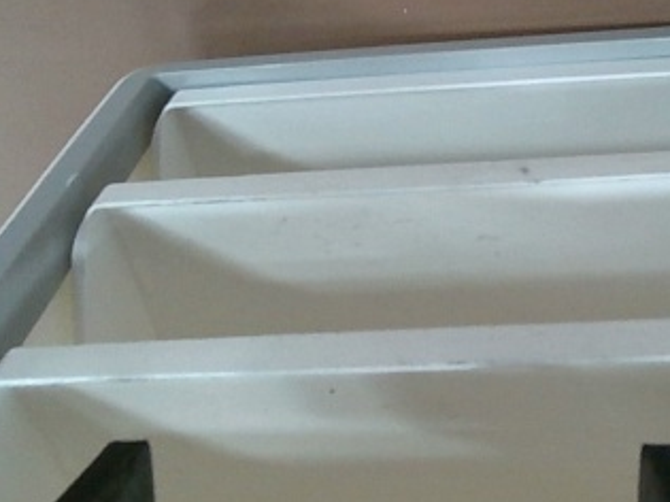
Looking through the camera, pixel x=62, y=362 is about 0.209 m away.
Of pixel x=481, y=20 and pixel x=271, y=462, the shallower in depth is pixel x=271, y=462.
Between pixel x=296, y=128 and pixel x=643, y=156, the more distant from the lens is pixel x=296, y=128.
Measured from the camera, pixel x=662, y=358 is 0.175 m away.
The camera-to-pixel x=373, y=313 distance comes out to 0.264 m.
